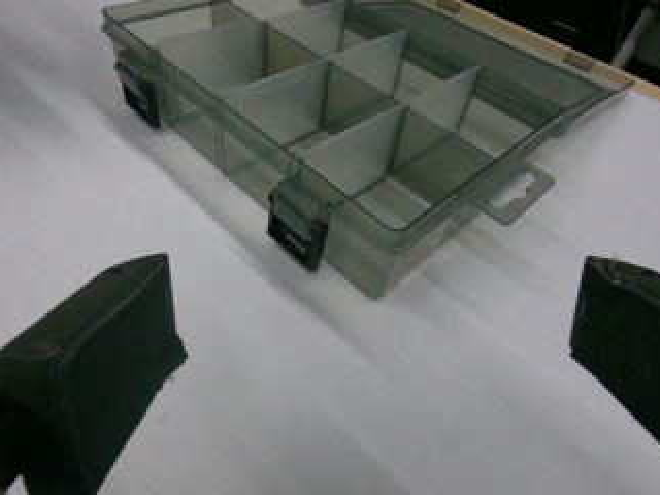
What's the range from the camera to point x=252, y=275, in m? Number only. 0.178
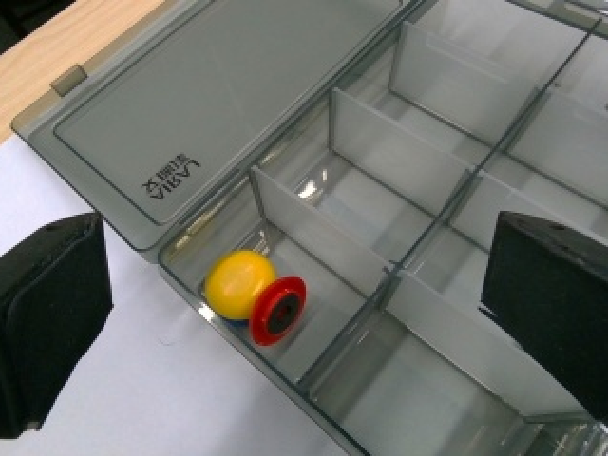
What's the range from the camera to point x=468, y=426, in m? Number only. 0.152
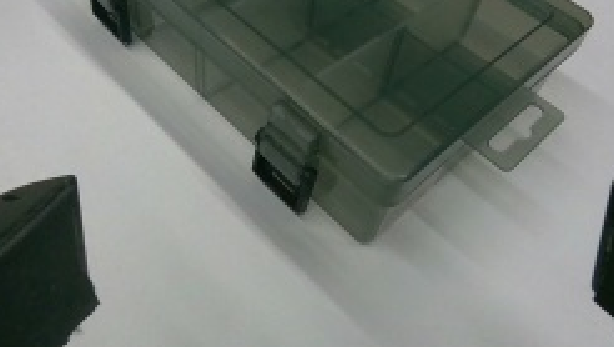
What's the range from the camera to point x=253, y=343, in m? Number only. 0.177
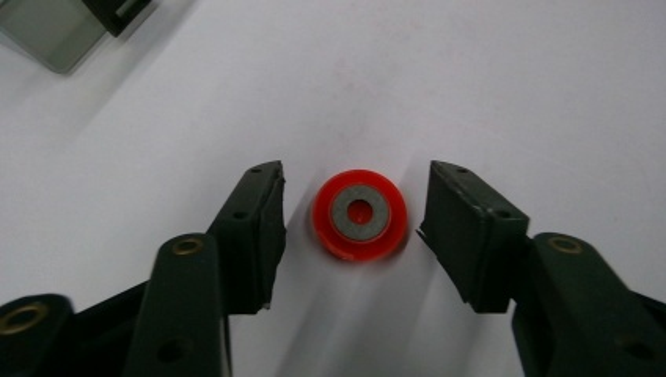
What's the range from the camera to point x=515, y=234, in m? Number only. 0.069
